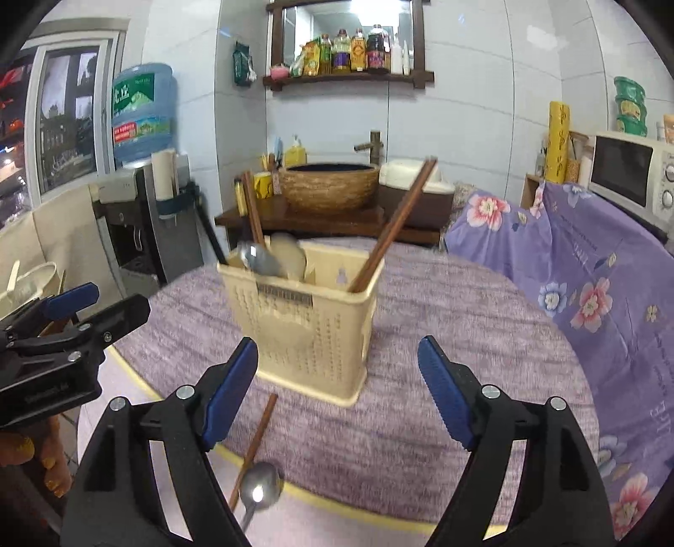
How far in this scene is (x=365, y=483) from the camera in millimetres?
180

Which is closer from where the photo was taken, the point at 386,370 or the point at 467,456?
the point at 467,456

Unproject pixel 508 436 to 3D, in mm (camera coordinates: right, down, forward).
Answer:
(48, 46, 50)

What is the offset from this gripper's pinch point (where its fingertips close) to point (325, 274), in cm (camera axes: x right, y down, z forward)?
(-1.4, -3.4, 13.3)

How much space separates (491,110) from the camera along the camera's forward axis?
0.843 m

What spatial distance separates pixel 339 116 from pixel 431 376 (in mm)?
1199

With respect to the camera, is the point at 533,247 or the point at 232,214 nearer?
the point at 533,247

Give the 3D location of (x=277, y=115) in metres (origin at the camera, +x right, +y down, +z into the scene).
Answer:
(-0.293, -0.761, 1.079)

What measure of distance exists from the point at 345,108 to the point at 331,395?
1148 millimetres

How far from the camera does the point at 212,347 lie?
332mm

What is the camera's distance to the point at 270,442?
217 mm

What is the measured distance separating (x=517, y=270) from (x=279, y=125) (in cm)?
117.9

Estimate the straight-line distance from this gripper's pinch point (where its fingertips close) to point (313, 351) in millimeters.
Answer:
109

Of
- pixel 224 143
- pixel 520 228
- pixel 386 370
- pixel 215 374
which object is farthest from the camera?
pixel 224 143

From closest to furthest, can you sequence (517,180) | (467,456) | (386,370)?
(467,456) < (386,370) < (517,180)

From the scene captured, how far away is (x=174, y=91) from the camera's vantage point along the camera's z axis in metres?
0.698

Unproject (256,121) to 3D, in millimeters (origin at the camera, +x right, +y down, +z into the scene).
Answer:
(-379, -702, 1026)

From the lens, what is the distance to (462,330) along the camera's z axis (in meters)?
0.357

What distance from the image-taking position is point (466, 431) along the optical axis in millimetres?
62

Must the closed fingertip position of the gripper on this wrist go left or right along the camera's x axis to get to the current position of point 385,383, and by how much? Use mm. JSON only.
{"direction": "right", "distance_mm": 56}

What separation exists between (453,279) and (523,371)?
245mm

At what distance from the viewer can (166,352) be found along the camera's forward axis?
31.3 centimetres

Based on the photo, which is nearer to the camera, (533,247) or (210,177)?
(533,247)

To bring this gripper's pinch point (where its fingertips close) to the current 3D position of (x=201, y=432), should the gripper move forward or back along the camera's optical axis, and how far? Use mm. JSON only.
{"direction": "back", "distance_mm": 72}

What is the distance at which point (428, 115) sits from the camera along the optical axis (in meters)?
0.941

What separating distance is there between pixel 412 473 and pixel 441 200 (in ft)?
2.176

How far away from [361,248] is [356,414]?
41.9 cm
